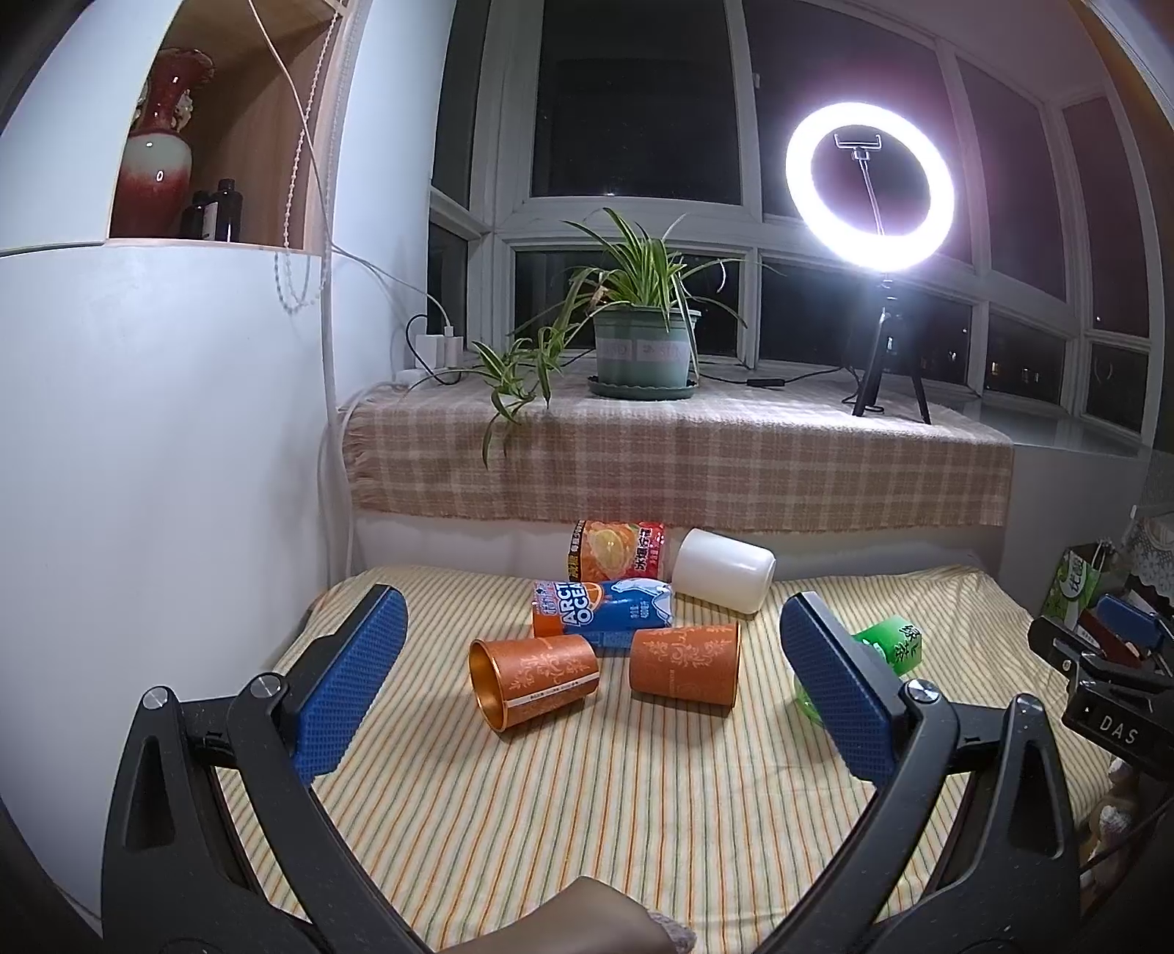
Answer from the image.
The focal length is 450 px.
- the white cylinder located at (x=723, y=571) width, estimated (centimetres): 6.9
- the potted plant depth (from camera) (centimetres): 53.7
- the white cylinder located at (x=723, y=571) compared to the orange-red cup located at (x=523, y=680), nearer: orange-red cup
